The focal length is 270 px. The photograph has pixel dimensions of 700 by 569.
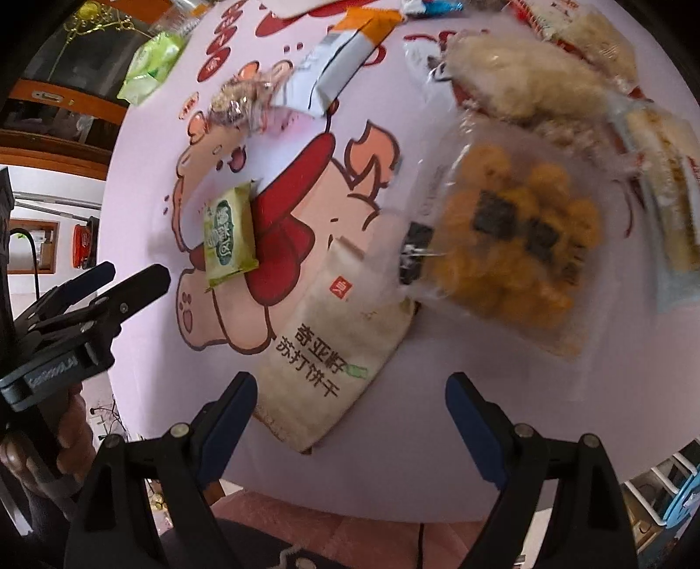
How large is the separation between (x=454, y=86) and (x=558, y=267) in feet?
0.368

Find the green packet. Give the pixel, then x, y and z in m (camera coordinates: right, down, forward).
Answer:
(230, 236), at (-0.075, -0.040, 0.152)

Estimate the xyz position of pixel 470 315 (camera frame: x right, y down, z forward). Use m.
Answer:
(0.049, 0.006, 0.103)

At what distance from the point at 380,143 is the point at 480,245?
9.3 centimetres

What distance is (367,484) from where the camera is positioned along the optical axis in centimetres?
14.9

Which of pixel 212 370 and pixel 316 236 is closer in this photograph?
pixel 316 236

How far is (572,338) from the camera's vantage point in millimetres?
87

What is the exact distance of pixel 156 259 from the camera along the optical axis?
0.212 metres

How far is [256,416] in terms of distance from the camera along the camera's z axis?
164 mm

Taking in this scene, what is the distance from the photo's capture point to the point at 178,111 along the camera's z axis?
209mm

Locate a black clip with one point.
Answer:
(413,254)

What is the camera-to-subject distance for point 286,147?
159 mm

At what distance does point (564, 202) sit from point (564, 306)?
0.043 metres

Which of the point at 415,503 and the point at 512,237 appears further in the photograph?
the point at 415,503

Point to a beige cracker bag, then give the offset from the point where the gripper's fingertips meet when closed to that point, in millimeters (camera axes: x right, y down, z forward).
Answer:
[332, 342], offset (-11, -16, 7)

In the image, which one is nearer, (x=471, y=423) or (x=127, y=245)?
(x=471, y=423)

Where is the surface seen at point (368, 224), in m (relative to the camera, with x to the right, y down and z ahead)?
(0.010, -0.042, 0.143)

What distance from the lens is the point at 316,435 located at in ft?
0.471

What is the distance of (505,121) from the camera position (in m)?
0.088

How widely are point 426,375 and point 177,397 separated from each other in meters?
0.229
